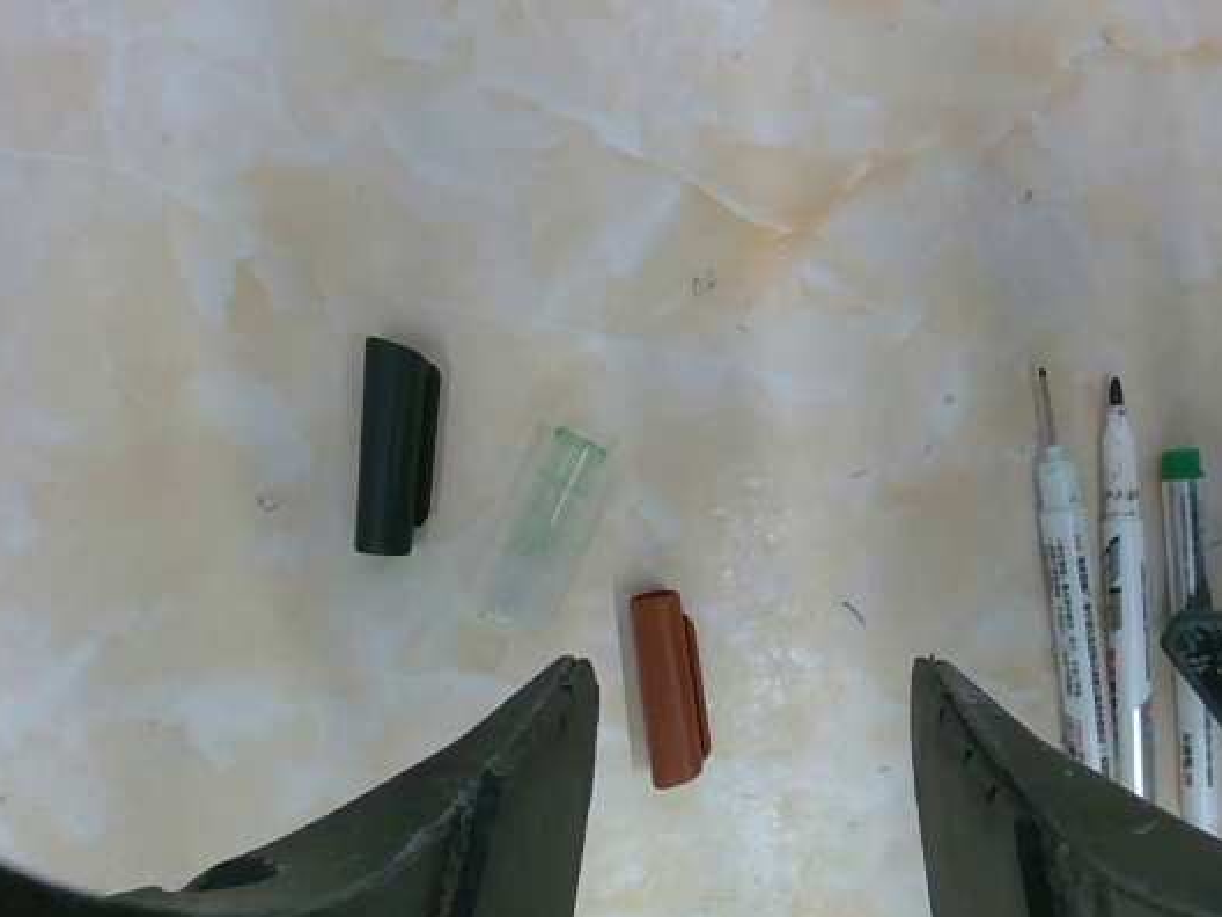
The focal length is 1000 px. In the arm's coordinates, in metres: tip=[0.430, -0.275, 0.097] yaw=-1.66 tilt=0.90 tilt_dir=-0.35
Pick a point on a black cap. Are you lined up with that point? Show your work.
Black cap: pixel (399, 376)
Going straight down, the gripper lands at: (654, 642)
Gap right in the picture ≈ -0.051 m
Gap up in the picture ≈ 0.053 m
Picture right, in the arm's axes = (cos(yaw), sin(yaw)) = (cos(-1.66), sin(-1.66)) = (-0.089, -0.996)
Picture up, in the arm's axes = (-sin(yaw), cos(yaw)) = (0.996, -0.089)
Move = gap right × picture right + gap up × picture up = -0.051 × (-0.089, -0.996) + 0.053 × (0.996, -0.089) = (0.057, 0.046) m
Target = tip + move = (0.430, -0.275) + (0.057, 0.046) = (0.487, -0.229) m
Distance to move = √(0.057² + 0.046²) = 0.073 m
Lined up (within 0.02 m)? 0.073 ≥ 0.02, so no
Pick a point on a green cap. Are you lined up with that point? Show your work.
Green cap: pixel (1181, 468)
Going straight down, the gripper lands at: (654, 642)
Gap right in the picture ≈ 0.139 m
Gap up in the picture ≈ 0.040 m
Picture right, in the arm's axes = (cos(yaw), sin(yaw)) = (cos(-1.66), sin(-1.66)) = (-0.089, -0.996)
Picture up, in the arm's axes = (-sin(yaw), cos(yaw)) = (0.996, -0.089)
Move = gap right × picture right + gap up × picture up = 0.139 × (-0.089, -0.996) + 0.040 × (0.996, -0.089) = (0.027, -0.142) m
Target = tip + move = (0.430, -0.275) + (0.027, -0.142) = (0.457, -0.417) m
Distance to move = √(0.027² + (-0.142)²) = 0.145 m
Lined up (within 0.02 m)? 0.145 ≥ 0.02, so no
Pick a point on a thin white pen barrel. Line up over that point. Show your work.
Thin white pen barrel: pixel (1065, 533)
Going straight down, the gripper lands at: (654, 642)
Gap right in the picture ≈ 0.103 m
Gap up in the picture ≈ 0.023 m
Picture right, in the arm's axes = (cos(yaw), sin(yaw)) = (cos(-1.66), sin(-1.66)) = (-0.089, -0.996)
Picture up, in the arm's axes = (-sin(yaw), cos(yaw)) = (0.996, -0.089)
Move = gap right × picture right + gap up × picture up = 0.103 × (-0.089, -0.996) + 0.023 × (0.996, -0.089) = (0.014, -0.105) m
Target = tip + move = (0.430, -0.275) + (0.014, -0.105) = (0.444, -0.380) m
Distance to move = √(0.014² + (-0.105)²) = 0.106 m
Lined up before moving (within 0.02 m)? 0.106 ≥ 0.02, so no
